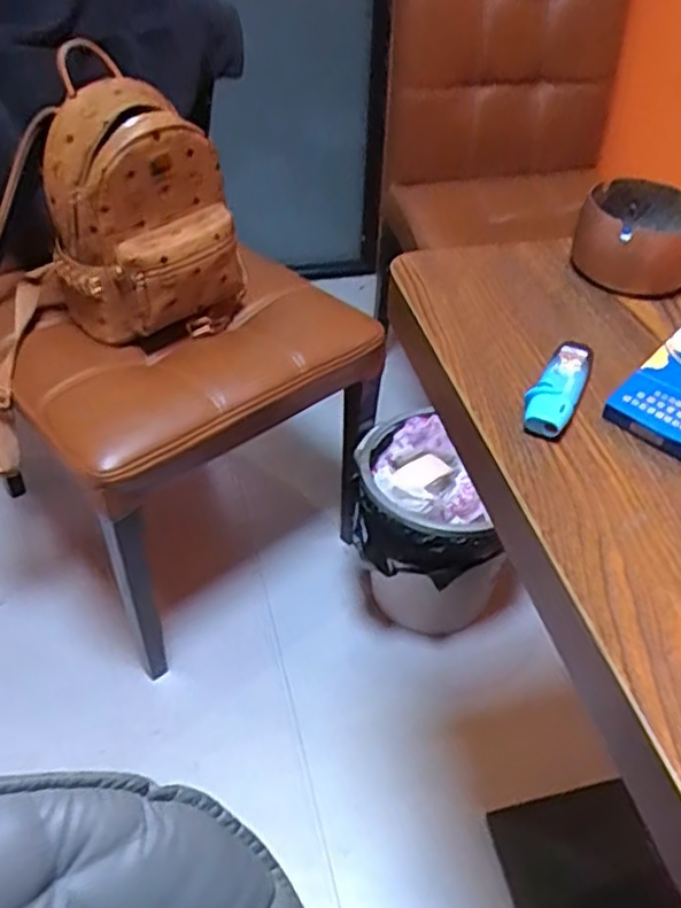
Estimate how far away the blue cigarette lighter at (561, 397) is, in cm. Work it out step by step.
Edge pixels: (580, 344), (533, 436)
Actual span ~ 6.0 cm
Span in pixels = sqrt((580 - 533)**2 + (436 - 344)**2) = 103 px
Focal length ~ 760 px
Depth = focal length * actual span / span in pixels = 760 * 6.0 / 103 = 44.3 cm
